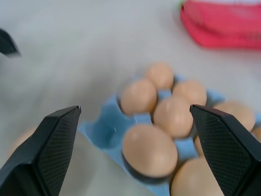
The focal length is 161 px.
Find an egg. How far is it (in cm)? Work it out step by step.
Position in the image: (148, 151)
Endpoints: (122, 151), (177, 151)
Apparent size = 177 - 122 = 55 px
Real size ≈ 4.6 cm
Distance from the camera = focal length · real size / apparent size = 161 · 4.6 / 55 = 13.5 cm
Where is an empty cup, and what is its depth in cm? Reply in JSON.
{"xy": [107, 134], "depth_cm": 17.2}
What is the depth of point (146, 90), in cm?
18.4
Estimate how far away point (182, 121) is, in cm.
15.3
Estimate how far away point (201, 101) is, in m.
0.181
